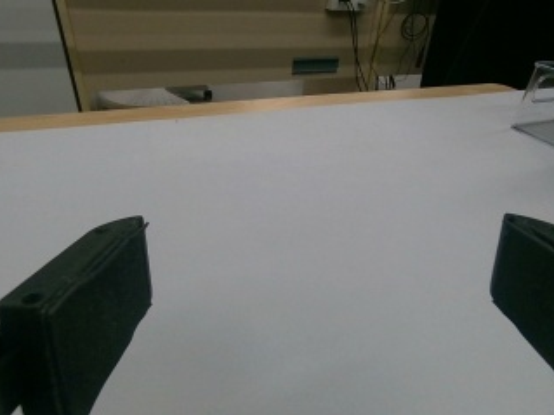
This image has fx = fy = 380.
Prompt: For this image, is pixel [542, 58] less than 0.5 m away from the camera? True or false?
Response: False.

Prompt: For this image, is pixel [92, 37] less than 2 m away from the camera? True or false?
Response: True.

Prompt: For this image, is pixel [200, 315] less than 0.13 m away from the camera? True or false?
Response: False.

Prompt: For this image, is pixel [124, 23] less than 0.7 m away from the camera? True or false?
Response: False.

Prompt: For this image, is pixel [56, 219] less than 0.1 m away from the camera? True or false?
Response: False.

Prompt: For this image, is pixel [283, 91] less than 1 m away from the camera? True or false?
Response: False.

